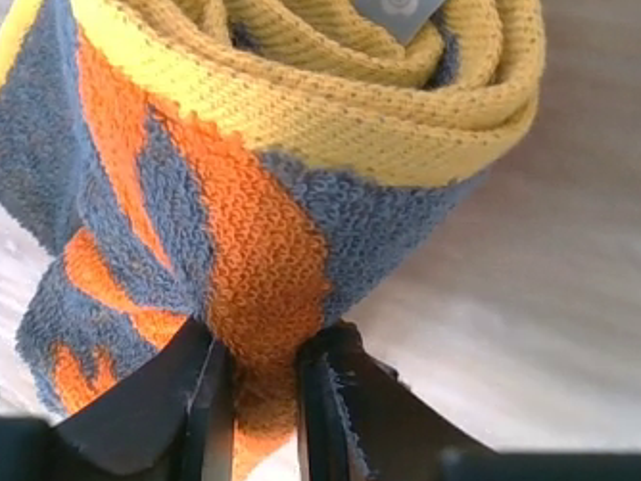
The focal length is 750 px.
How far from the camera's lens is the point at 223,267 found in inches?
4.11

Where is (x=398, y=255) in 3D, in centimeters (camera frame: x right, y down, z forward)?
(1.1, 0.2, 10.7)

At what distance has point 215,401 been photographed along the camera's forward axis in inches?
3.64

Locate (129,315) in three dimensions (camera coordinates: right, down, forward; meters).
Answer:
(-0.040, 0.016, 0.157)

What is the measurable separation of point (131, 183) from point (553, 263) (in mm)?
76

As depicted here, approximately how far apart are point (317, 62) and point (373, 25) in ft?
0.04

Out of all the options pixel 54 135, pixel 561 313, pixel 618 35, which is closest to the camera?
pixel 618 35

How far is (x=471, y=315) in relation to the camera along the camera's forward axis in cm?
15.1

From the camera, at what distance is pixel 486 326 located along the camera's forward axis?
0.493ft

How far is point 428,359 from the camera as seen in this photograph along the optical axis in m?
0.16

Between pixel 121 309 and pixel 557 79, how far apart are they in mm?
96

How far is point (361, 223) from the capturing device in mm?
101

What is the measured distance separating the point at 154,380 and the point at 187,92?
3.7cm

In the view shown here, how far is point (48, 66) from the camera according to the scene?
0.17m

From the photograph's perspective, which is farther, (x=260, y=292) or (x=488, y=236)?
(x=488, y=236)

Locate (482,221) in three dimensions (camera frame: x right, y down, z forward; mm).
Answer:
(30, -4, 142)

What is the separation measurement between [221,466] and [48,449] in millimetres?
64

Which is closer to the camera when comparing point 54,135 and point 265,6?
point 265,6

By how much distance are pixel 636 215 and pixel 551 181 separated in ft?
0.05

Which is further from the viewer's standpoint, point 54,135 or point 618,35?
point 54,135

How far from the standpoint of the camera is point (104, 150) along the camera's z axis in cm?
11.1

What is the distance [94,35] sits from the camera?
0.314 ft

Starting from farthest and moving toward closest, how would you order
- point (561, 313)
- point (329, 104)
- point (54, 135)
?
point (54, 135), point (561, 313), point (329, 104)
